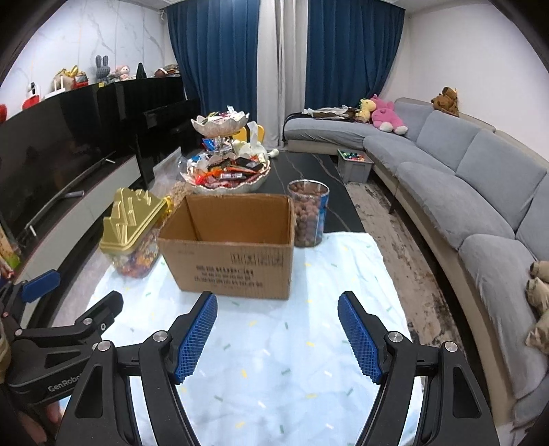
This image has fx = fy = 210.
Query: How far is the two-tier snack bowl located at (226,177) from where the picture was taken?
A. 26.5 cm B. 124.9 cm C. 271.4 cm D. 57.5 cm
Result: D
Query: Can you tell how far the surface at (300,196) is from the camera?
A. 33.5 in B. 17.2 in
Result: B
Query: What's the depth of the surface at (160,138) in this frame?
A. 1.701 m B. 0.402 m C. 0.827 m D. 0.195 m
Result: A
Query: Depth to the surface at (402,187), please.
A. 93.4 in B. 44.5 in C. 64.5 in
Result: B
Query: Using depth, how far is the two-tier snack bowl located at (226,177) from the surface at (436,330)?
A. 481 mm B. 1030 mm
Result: B
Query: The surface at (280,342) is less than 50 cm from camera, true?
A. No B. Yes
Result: B
